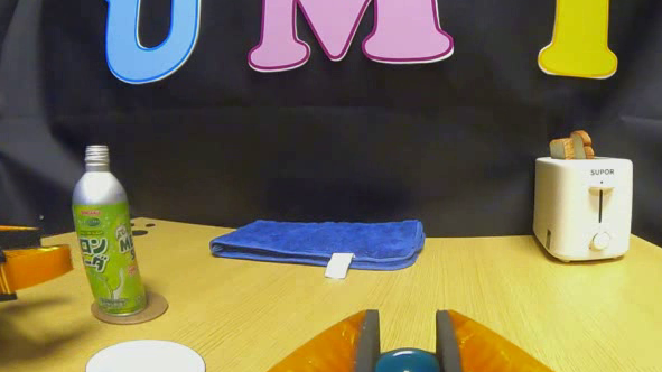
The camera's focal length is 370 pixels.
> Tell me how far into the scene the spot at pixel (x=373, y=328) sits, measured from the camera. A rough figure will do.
Approximately 13 cm
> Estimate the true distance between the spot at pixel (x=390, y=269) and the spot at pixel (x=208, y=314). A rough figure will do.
Approximately 23 cm
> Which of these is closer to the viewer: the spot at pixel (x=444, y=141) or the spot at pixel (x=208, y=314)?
The spot at pixel (x=208, y=314)
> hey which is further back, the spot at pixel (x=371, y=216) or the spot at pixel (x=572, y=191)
The spot at pixel (x=371, y=216)
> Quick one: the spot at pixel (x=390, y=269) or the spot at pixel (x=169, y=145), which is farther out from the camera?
The spot at pixel (x=169, y=145)
